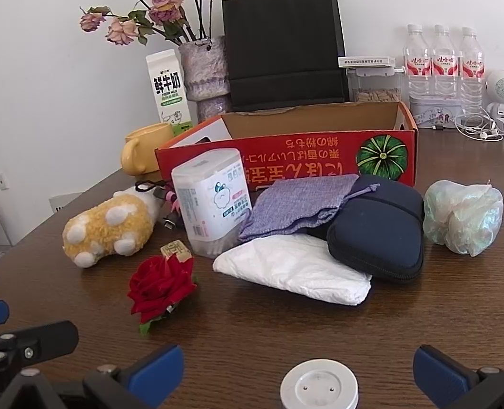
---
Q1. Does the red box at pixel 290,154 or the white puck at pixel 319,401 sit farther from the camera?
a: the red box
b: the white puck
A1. a: the red box

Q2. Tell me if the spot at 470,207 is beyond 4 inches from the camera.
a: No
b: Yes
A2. b: Yes

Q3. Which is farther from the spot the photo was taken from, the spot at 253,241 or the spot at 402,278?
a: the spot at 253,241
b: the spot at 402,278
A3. a: the spot at 253,241

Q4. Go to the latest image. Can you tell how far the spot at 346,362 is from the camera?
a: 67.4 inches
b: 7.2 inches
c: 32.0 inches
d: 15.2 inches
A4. b: 7.2 inches

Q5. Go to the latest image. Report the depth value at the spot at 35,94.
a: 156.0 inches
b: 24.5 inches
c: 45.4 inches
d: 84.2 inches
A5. c: 45.4 inches

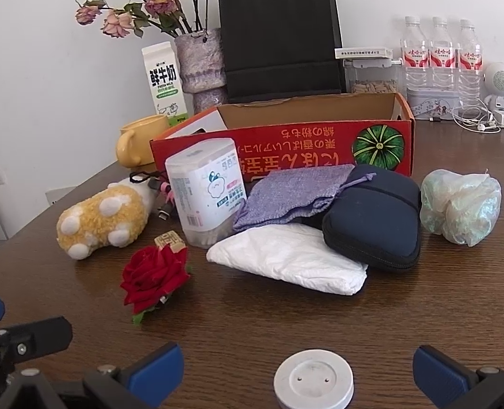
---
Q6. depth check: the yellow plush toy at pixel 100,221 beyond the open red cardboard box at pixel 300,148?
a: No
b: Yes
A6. a: No

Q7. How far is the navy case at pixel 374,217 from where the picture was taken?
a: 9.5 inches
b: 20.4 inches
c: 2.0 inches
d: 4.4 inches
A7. a: 9.5 inches

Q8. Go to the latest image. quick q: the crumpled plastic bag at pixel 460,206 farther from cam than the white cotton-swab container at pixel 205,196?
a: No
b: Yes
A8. a: No

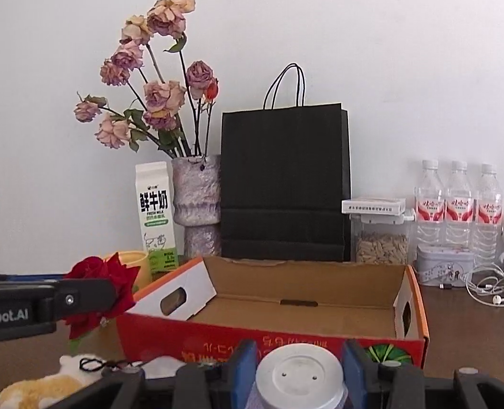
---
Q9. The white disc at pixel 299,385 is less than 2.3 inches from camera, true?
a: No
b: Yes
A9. a: No

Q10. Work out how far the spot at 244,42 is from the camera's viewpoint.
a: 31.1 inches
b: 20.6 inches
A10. a: 31.1 inches

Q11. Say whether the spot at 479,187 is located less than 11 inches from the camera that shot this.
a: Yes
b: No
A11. b: No

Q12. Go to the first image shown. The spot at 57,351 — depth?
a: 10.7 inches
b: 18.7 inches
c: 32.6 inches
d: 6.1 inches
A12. d: 6.1 inches

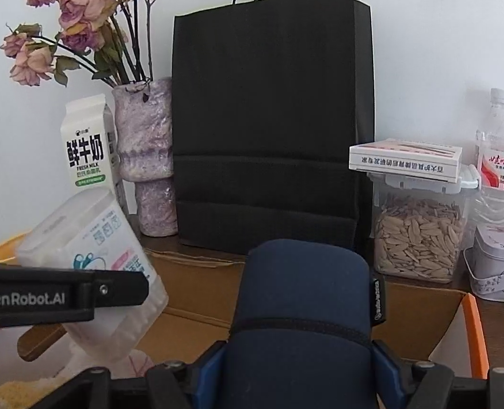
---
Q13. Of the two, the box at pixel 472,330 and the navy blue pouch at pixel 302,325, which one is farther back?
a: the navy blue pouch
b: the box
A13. b: the box

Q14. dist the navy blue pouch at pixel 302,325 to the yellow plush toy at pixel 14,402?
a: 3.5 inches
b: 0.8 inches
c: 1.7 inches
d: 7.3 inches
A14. d: 7.3 inches

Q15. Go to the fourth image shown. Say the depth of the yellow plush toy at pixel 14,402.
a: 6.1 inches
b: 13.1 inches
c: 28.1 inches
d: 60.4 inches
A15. a: 6.1 inches

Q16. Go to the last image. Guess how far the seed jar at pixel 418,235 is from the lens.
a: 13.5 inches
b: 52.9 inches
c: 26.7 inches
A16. a: 13.5 inches

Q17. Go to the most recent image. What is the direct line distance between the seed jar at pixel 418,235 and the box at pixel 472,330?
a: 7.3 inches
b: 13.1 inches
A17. a: 7.3 inches

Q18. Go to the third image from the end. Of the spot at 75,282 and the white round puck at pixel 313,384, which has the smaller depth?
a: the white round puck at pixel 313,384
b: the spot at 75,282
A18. a: the white round puck at pixel 313,384

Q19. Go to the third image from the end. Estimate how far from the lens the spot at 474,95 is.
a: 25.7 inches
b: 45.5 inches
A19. a: 25.7 inches

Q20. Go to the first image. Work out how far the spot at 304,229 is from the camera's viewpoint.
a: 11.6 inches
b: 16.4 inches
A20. a: 11.6 inches

